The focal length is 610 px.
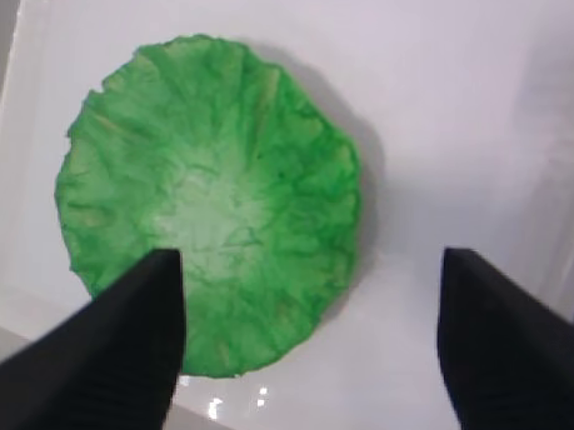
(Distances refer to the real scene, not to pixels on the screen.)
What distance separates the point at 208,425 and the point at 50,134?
14.1cm

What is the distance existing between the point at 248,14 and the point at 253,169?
62 millimetres

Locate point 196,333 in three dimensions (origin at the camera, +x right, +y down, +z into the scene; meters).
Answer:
(-0.032, 0.042, 0.227)

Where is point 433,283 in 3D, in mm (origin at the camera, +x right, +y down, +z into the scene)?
(55, 25, 229)

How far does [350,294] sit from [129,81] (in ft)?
0.380

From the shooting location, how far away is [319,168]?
209mm

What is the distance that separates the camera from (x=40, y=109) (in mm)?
265

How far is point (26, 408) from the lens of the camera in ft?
0.227

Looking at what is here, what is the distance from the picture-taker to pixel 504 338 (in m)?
0.089

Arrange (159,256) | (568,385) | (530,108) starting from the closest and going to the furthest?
(568,385) → (159,256) → (530,108)

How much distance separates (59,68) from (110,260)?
0.285 ft

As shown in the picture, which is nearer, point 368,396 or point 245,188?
point 245,188

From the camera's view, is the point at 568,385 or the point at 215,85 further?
the point at 215,85

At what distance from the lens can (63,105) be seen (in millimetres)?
262

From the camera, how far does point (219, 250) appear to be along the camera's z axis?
228mm

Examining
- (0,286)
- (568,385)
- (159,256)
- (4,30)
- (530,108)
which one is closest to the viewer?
(568,385)

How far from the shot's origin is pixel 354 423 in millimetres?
250

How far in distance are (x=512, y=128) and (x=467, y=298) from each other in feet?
0.406

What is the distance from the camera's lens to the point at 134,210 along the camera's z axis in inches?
9.21

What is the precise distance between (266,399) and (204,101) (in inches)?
4.92

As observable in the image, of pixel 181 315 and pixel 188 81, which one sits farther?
pixel 188 81

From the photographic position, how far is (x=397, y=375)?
241mm

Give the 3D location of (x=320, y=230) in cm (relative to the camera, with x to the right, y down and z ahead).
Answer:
(1.2, 0.5, 21.3)
